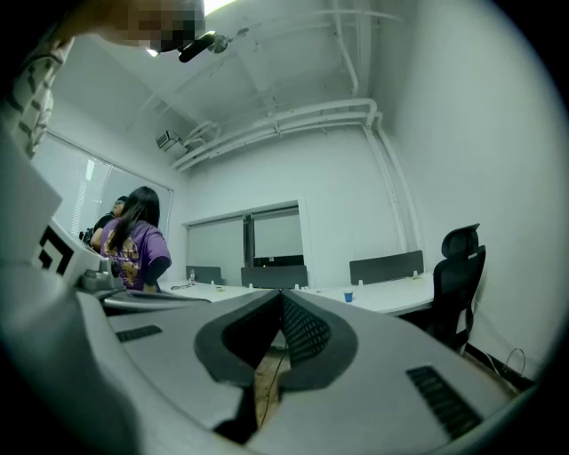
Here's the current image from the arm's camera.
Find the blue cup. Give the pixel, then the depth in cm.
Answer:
column 347, row 296, 84 cm
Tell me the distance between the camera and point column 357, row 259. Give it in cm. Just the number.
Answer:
130
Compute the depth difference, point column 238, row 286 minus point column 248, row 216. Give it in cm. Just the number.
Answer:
-33
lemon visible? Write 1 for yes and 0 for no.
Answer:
0
